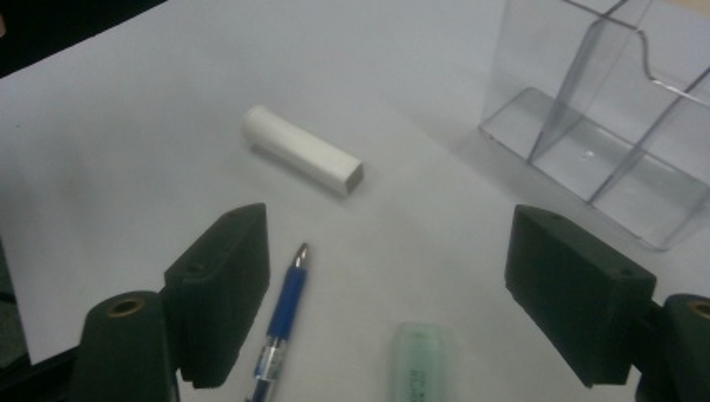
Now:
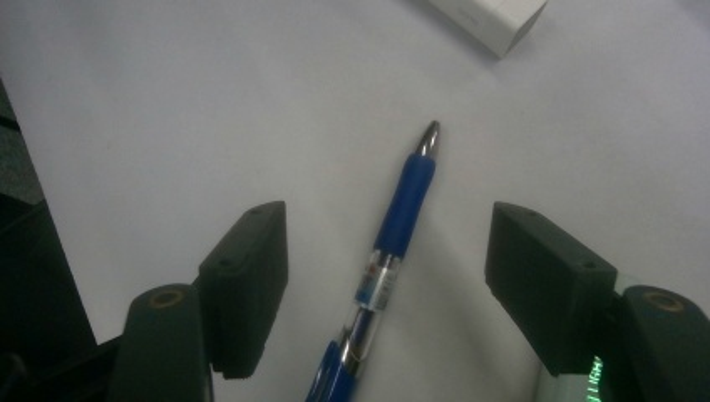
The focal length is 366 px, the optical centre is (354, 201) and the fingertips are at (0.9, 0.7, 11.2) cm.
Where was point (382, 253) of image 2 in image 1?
[271, 338]
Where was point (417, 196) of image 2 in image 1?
[293, 294]
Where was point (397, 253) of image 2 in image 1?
[283, 336]
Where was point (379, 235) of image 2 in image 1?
[269, 325]
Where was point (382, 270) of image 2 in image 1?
[271, 349]
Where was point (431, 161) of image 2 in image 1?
[303, 270]
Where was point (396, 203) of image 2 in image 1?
[280, 300]
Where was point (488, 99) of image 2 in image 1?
[340, 224]
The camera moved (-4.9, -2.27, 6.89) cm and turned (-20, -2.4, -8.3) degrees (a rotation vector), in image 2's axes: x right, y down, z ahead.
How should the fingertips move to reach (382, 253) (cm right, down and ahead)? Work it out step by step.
Match in image 1: (271, 338)
Lens distortion: small
Corrected for the turn = (271, 338) rotated by (20, 2.4, 8.3) degrees = (283, 193)
Shift in x = 283 - 382 = -99 px
Pixels from centre = 283 - 354 = -71 px
Depth = (focal length * move right - pixels from centre * move ahead) / shift = (366 * (-4.9) - (-71) * 6.89) / (-99) = (-1793.4 - (-489.19)) / (-99) = -1304.21 / (-99) = 13.2 cm
Right of the camera = (x - centre x) * depth / focal length = (382 - 354) * 13.2 / 366 = 1.0 cm
Down from the camera = (y - centre y) * depth / focal length = (253 - 201) * 13.2 / 366 = 1.9 cm
Offset = (right, down, depth) - fingertips = (1.0, 1.9, 13.2) - (0.9, 0.7, 11.2) = (0.1, 1.2, 2.0) cm
Between the fingers? maybe
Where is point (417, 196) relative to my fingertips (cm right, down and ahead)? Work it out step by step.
Match in image 1: (293, 294)
Lens distortion: small
Corrected for the turn = (293, 294) rotated by (20, 2.4, 8.3) degrees = (307, 156)
Shift in x = 307 - 417 = -110 px
Pixels from centre = 307 - 354 = -47 px
Depth = (focal length * move right - pixels from centre * move ahead) / shift = (366 * (-4.9) - (-47) * 6.89) / (-110) = (-1793.4 - (-323.83)) / (-110) = -1469.57 / (-110) = 13.4 cm
Right of the camera = (x - centre x) * depth / focal length = (417 - 354) * 13.4 / 366 = 2.3 cm
Down from the camera = (y - centre y) * depth / focal length = (196 - 201) * 13.4 / 366 = -0.2 cm
Offset = (right, down, depth) - fingertips = (2.3, -0.2, 13.4) - (0.9, 0.7, 11.2) = (1.4, -0.9, 2.2) cm
Between the fingers? no
